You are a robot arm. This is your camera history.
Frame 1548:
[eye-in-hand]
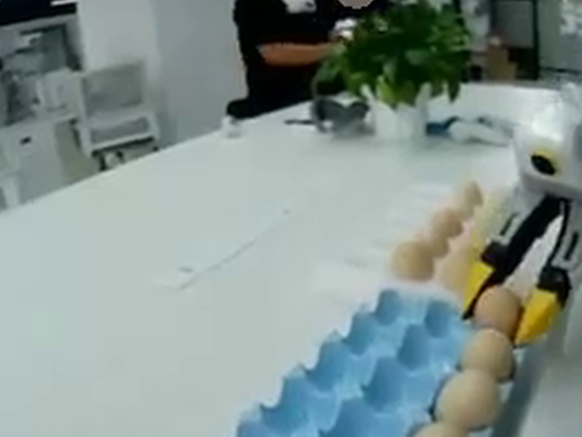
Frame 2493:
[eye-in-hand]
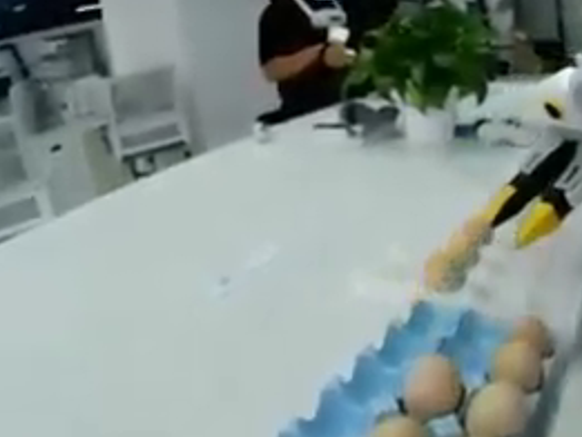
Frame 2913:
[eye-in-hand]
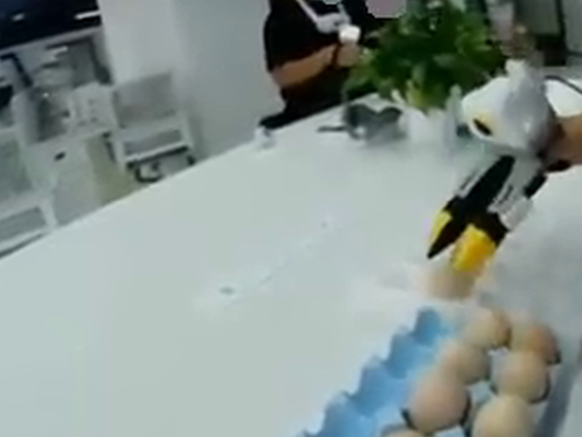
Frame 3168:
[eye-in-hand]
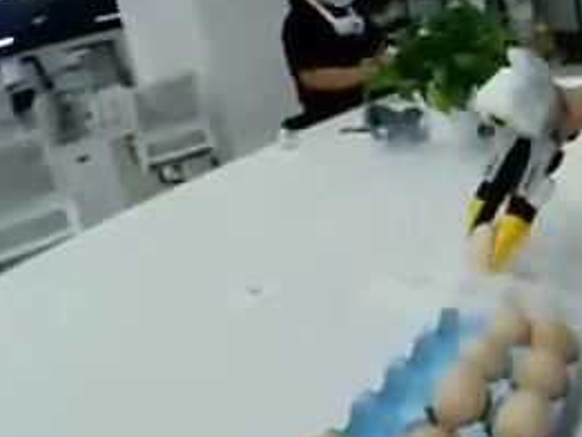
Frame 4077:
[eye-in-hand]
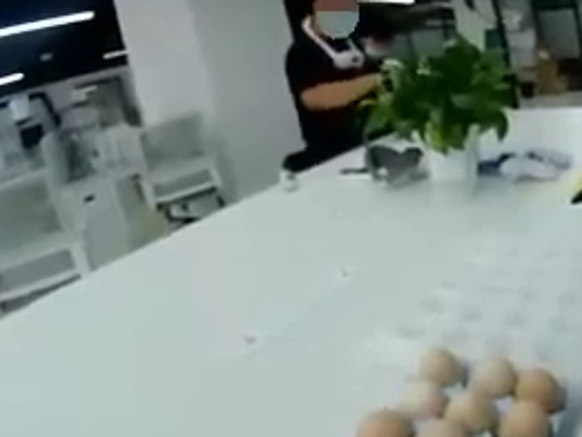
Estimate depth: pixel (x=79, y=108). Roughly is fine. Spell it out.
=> five hundred sixty-six centimetres
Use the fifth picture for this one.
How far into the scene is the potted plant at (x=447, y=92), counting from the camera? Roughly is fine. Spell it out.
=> ninety-five centimetres
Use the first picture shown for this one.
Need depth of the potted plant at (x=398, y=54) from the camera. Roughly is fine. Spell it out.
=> ninety-four centimetres
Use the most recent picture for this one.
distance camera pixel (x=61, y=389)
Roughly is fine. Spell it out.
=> fifty-five centimetres
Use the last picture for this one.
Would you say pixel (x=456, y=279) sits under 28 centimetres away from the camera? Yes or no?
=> no
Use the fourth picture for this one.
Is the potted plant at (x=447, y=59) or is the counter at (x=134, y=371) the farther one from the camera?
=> the potted plant
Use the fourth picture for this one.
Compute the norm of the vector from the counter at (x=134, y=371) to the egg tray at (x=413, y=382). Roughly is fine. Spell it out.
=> thirty centimetres
